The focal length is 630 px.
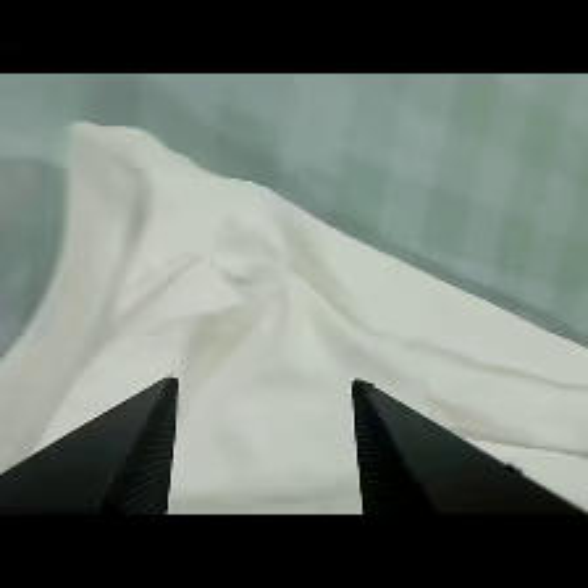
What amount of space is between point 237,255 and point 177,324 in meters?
0.047

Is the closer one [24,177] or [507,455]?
[24,177]

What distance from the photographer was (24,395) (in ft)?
0.921

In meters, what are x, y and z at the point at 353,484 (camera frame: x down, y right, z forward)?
(0.121, 0.053, 0.423)

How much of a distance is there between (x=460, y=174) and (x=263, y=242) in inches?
6.14

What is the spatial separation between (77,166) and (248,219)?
0.092m

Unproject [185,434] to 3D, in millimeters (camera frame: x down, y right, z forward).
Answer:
(70, -48, 341)

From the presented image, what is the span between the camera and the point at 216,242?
32.1 cm

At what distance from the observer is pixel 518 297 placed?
0.480 meters

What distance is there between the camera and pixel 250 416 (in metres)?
0.363

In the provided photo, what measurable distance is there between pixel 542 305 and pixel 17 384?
39.6 cm

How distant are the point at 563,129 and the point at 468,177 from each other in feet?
0.349

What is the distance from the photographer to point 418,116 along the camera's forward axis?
1.235ft

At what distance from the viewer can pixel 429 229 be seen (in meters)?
0.408

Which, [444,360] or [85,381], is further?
[444,360]

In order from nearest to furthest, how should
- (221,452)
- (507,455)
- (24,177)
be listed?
(24,177) < (221,452) < (507,455)

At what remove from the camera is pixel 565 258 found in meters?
0.503

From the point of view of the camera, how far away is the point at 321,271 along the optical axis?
366 millimetres

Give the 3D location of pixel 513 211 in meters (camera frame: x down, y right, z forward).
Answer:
(-0.067, 0.172, 0.452)

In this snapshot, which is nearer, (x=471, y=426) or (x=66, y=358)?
(x=66, y=358)

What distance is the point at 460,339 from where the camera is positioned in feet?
1.483

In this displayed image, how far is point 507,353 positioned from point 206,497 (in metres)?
0.264

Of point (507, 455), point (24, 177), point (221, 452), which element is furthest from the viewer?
point (507, 455)
